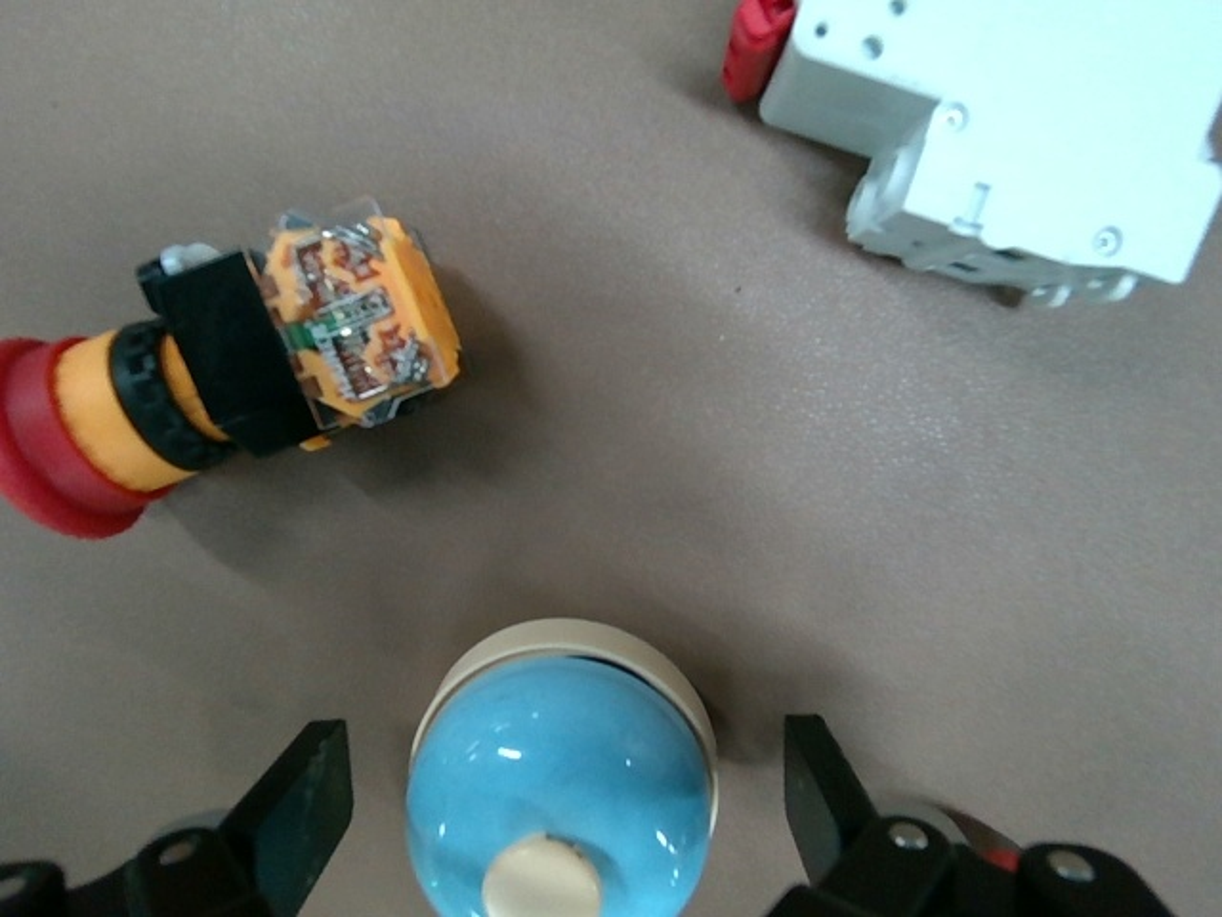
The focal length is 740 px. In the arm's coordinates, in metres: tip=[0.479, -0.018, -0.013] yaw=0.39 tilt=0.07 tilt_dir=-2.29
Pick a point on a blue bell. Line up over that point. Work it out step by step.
Blue bell: at (562, 784)
Spot straight below the gripper: (566, 730)
Offset right in the image ≈ 0.003 m
Offset up in the image ≈ 0.011 m, ignoring height (the point only appears below the landing spot because of the viewpoint)
Image right, in the arm's axes = (cos(yaw), sin(yaw)) = (cos(0.39), sin(0.39)) = (0.925, 0.380)
Image up, in the arm's axes = (-sin(yaw), cos(yaw)) = (-0.380, 0.925)
Move = offset right × image right + offset up × image up = 0.003 × (0.925, 0.380) + 0.011 × (-0.380, 0.925) = (-0.001, 0.011) m
New position = tip + move = (0.479, -0.018) + (-0.001, 0.011) = (0.478, -0.007) m
Length of the move = √((-0.001)² + 0.011²) = 0.011 m
Lined up before the move (within 0.02 m)? 0.011 < 0.02, so yes
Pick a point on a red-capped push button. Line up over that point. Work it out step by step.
Red-capped push button: at (230, 373)
Spot straight below the gripper: (566, 730)
Offset right in the image ≈ -0.050 m
Offset up in the image ≈ 0.080 m
Image right, in the arm's axes = (cos(yaw), sin(yaw)) = (cos(0.39), sin(0.39)) = (0.925, 0.380)
Image up, in the arm's axes = (-sin(yaw), cos(yaw)) = (-0.380, 0.925)
Move = offset right × image right + offset up × image up = -0.050 × (0.925, 0.380) + 0.080 × (-0.380, 0.925) = (-0.077, 0.055) m
New position = tip + move = (0.479, -0.018) + (-0.077, 0.055) = (0.402, 0.037) m
Length of the move = √((-0.077)² + 0.055²) = 0.095 m
Lined up before the move (within 0.02 m)? 0.095 ≥ 0.02, so no
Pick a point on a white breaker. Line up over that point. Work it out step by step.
White breaker: at (1003, 144)
Spot straight below the gripper: (566, 730)
Offset right in the image ≈ 0.069 m
Offset up in the image ≈ 0.112 m
Image right, in the arm's axes = (cos(yaw), sin(yaw)) = (cos(0.39), sin(0.39)) = (0.925, 0.380)
Image up, in the arm's axes = (-sin(yaw), cos(yaw)) = (-0.380, 0.925)
Move = offset right × image right + offset up × image up = 0.069 × (0.925, 0.380) + 0.112 × (-0.380, 0.925) = (0.021, 0.130) m
New position = tip + move = (0.479, -0.018) + (0.021, 0.130) = (0.500, 0.112) m
Length of the move = √(0.021² + 0.130²) = 0.132 m
Lined up before the move (within 0.02 m)? 0.132 ≥ 0.02, so no
